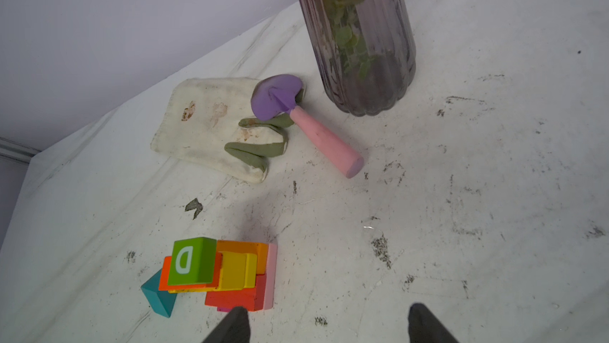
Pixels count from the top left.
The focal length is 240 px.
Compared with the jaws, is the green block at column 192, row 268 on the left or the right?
left
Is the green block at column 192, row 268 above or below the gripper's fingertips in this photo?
above
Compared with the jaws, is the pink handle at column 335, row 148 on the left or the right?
right
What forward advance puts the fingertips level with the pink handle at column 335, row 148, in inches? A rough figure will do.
7 in
